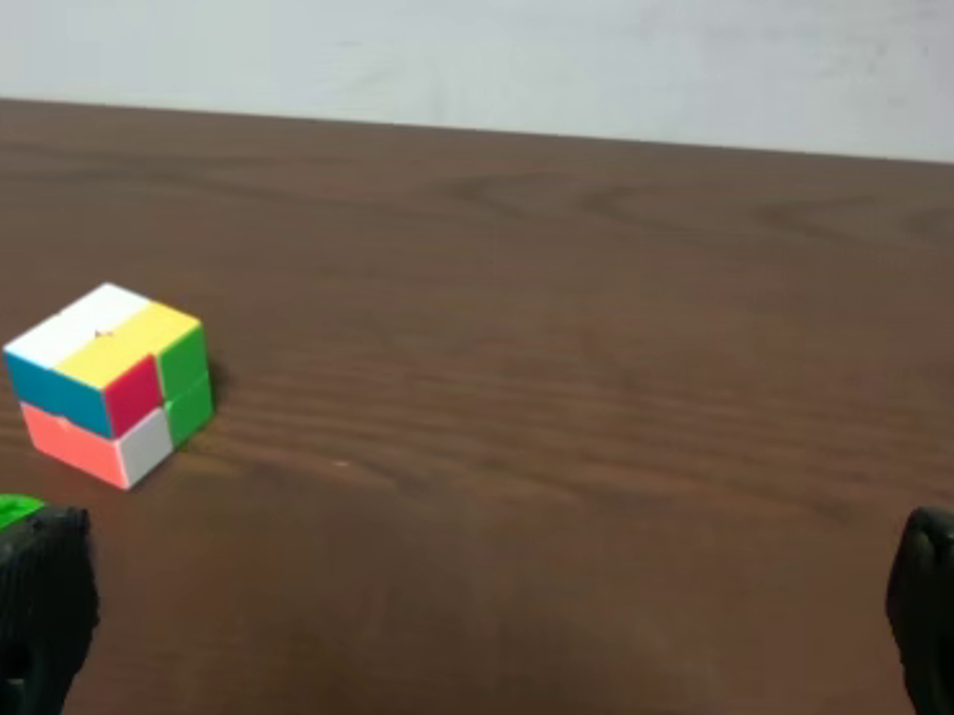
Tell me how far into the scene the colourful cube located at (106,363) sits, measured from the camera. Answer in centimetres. About 29.2 cm.
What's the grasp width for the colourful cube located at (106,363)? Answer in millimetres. roughly 76 mm
